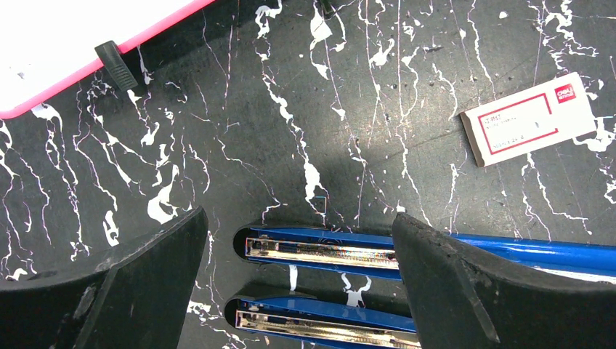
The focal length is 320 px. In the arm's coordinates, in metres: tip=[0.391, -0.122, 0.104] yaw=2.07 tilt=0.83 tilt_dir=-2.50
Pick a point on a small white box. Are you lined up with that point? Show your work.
Small white box: pixel (540, 116)
Going straight down, the gripper lands at: (317, 195)
Gap right in the picture: about 0.142 m
Gap up in the picture: about 0.054 m
Picture right, in the arm's axes = (cos(yaw), sin(yaw)) = (cos(2.07), sin(2.07)) = (-0.479, 0.878)
Picture up, in the arm's axes = (-sin(yaw), cos(yaw)) = (-0.878, -0.479)
Move = gap right * picture right + gap up * picture up = 0.142 * (-0.479, 0.878) + 0.054 * (-0.878, -0.479) = (-0.115, 0.099) m
Target = tip + move = (0.391, -0.122) + (-0.115, 0.099) = (0.276, -0.023) m
Length of the move = sqrt((-0.115)^2 + 0.099^2) = 0.152 m
Lined up (within 0.02 m)? 0.152 >= 0.02, so no
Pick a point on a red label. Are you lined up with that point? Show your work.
Red label: pixel (565, 94)
Going straight down, the gripper lands at: (317, 195)
Gap right in the picture: about 0.157 m
Gap up in the picture: about 0.068 m
Picture right, in the arm's axes = (cos(yaw), sin(yaw)) = (cos(2.07), sin(2.07)) = (-0.479, 0.878)
Picture up, in the arm's axes = (-sin(yaw), cos(yaw)) = (-0.878, -0.479)
Move = gap right * picture right + gap up * picture up = 0.157 * (-0.479, 0.878) + 0.068 * (-0.878, -0.479) = (-0.135, 0.105) m
Target = tip + move = (0.391, -0.122) + (-0.135, 0.105) = (0.256, -0.017) m
Length of the move = sqrt((-0.135)^2 + 0.105^2) = 0.171 m
Lined up (within 0.02 m)? 0.171 >= 0.02, so no
